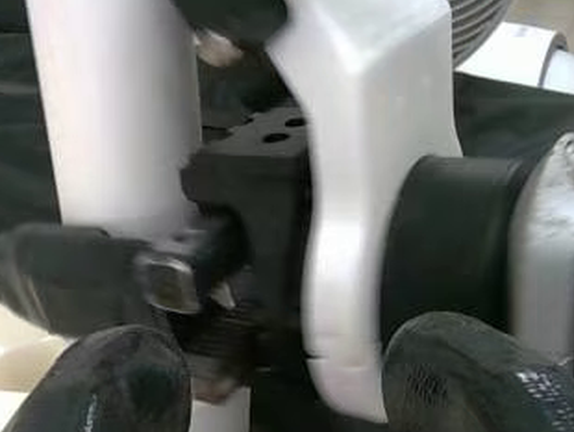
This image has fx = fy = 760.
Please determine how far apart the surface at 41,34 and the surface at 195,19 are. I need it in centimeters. 4.6cm
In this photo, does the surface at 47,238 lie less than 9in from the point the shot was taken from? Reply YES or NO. YES
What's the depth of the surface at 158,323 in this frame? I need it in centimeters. 16.4cm
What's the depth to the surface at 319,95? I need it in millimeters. 134mm
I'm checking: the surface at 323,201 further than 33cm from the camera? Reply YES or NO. NO
